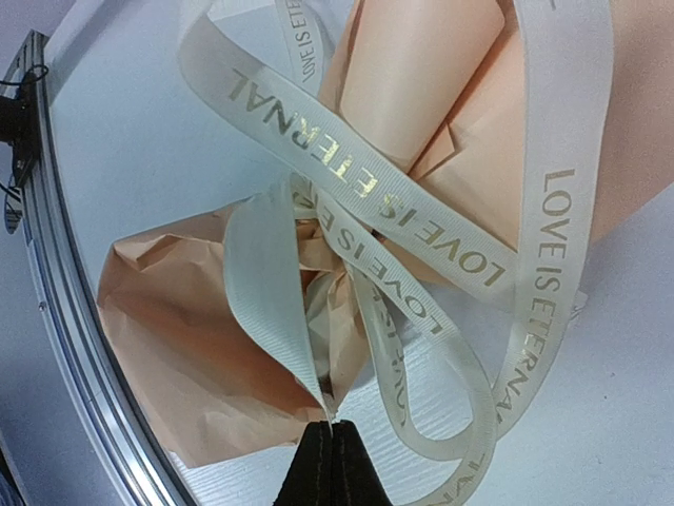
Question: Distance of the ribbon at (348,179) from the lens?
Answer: 4.3 inches

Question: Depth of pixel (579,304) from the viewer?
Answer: 6.1 inches

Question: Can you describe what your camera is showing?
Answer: Peach-coloured wrapping paper tied with a long cream ribbon printed with gold lettering lies on a pale surface, with the dark tips of a gripper at the bottom edge and a metal rail at the left.

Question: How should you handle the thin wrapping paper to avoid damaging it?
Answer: Gently, so it doesn't tear

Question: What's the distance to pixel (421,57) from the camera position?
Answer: 3.6 inches

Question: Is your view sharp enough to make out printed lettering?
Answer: Yes, large lettering is readable

